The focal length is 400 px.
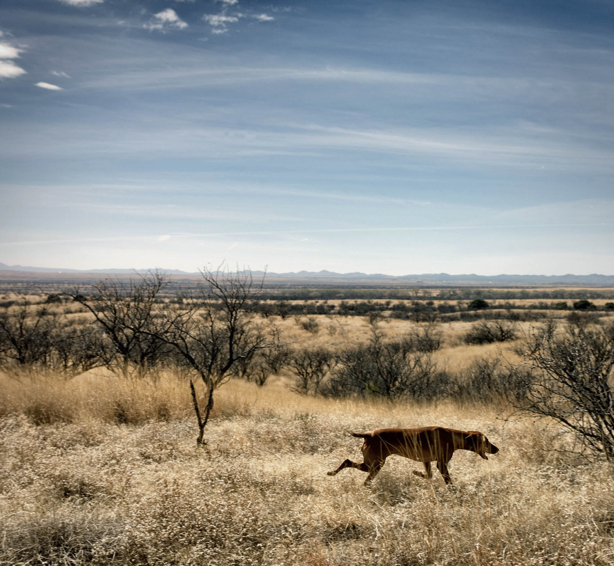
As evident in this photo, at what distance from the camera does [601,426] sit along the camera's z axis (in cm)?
448

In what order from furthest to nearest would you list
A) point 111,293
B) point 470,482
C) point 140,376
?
point 111,293 > point 140,376 > point 470,482

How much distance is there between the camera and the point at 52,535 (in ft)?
9.47

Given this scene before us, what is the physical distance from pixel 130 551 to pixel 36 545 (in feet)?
2.03

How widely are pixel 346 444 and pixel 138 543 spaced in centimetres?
299

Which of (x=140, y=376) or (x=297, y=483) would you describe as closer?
(x=297, y=483)

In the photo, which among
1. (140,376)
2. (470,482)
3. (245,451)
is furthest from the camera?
(140,376)

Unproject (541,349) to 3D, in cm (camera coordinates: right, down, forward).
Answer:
(305, 86, 522)

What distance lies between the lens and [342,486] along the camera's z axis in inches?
151

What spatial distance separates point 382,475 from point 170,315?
18.2 feet

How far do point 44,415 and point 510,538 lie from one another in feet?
20.8

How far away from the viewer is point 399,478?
4184 mm

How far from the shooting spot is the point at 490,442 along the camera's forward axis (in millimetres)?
5547

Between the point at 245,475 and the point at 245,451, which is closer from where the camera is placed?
the point at 245,475

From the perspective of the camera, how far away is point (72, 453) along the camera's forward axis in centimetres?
476

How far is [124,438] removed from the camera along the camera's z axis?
5254 mm

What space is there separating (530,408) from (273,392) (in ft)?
25.7

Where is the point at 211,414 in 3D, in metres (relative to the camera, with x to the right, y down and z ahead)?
(-1.57, 2.17, 6.63)

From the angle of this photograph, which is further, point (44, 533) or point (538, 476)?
point (538, 476)

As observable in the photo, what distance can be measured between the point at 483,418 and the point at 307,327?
32292 millimetres

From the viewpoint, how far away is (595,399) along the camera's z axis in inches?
178

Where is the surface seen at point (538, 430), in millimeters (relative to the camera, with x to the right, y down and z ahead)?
(3143, 2009, 5457)

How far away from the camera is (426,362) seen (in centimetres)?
1664
